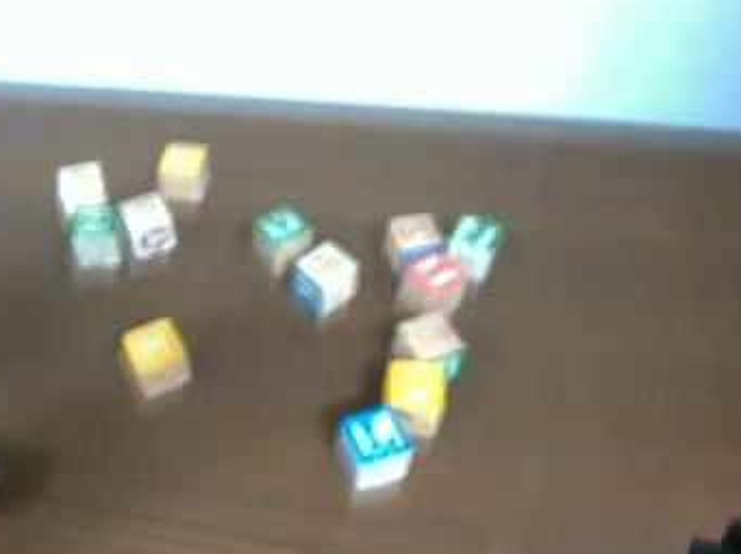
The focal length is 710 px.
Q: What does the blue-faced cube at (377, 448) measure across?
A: 3.6 centimetres
